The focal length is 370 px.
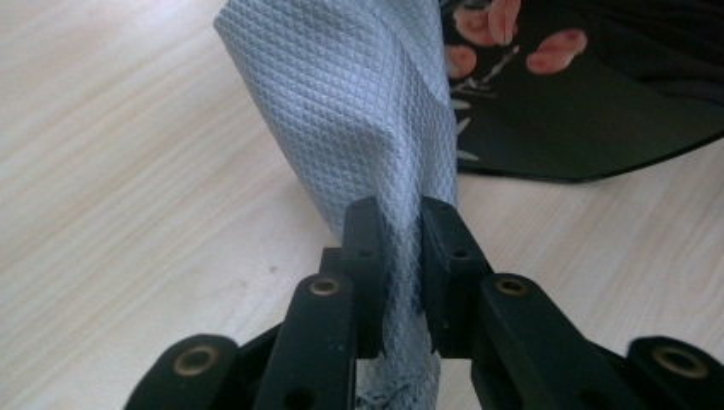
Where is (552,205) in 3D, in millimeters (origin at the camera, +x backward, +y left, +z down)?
(-197, -101, 0)

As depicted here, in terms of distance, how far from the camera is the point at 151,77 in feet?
0.68

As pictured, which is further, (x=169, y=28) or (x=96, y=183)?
(x=169, y=28)

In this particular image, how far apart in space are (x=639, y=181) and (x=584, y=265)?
0.06 m

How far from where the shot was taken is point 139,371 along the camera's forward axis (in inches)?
6.23

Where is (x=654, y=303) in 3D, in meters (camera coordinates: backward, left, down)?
(-0.183, -0.146, 0.049)

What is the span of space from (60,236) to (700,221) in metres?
0.33

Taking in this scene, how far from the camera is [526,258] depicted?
18.7 cm

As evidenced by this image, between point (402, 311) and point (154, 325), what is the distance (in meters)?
0.13

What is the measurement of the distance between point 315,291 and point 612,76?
139 mm

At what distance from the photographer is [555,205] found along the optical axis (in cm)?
19.8

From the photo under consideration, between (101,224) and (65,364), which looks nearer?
(65,364)

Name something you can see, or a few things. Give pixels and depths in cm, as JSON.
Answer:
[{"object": "cloth", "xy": [367, 110], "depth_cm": 9.7}, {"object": "tray", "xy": [547, 52], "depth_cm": 13.3}]

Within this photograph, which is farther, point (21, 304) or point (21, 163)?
point (21, 163)

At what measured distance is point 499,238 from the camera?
189 millimetres

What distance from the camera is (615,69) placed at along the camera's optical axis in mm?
135

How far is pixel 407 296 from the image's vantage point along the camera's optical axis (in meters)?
0.09

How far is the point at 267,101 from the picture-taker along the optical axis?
11.1cm
